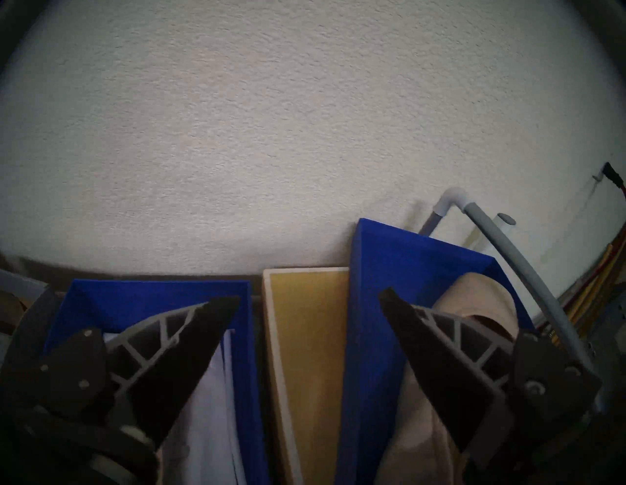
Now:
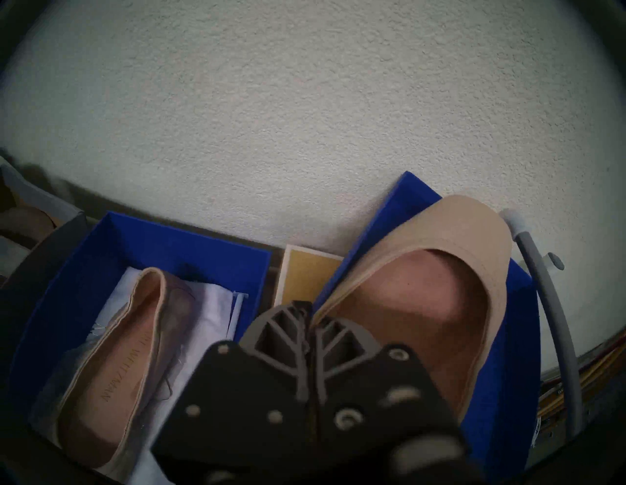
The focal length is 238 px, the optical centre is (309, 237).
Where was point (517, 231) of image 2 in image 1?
[463, 204]
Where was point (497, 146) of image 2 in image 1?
[429, 134]
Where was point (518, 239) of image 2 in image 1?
[466, 212]
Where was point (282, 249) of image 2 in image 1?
[259, 276]
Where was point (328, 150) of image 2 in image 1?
[282, 171]
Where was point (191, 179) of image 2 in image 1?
[150, 227]
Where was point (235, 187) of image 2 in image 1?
[198, 225]
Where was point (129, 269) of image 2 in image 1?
[107, 335]
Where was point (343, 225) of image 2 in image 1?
[310, 237]
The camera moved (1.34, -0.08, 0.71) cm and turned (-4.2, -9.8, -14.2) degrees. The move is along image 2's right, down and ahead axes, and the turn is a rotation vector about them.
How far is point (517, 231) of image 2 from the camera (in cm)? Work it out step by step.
In image 1: (463, 204)
Lens distortion: too large to triangulate
Estimated depth ≈ 17.2 cm
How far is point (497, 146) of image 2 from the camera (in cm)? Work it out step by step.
In image 1: (429, 134)
Lens distortion: too large to triangulate
Estimated depth ≈ 18.2 cm
